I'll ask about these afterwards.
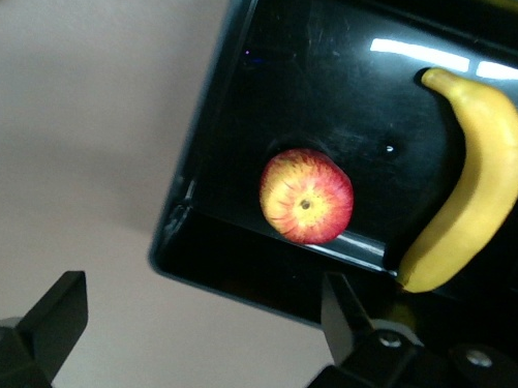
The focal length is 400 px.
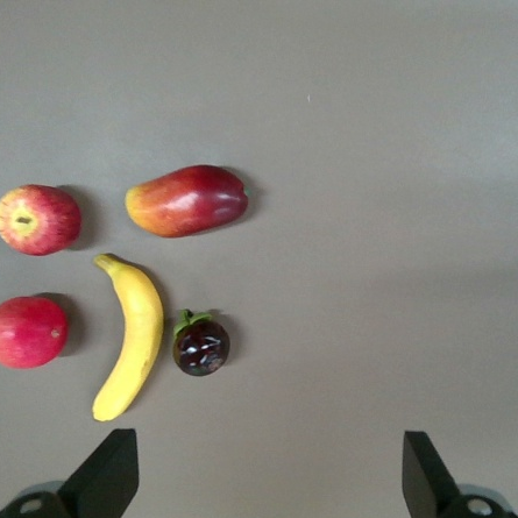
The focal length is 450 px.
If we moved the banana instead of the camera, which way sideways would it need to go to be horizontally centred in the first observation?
left

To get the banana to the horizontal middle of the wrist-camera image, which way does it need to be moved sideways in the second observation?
right

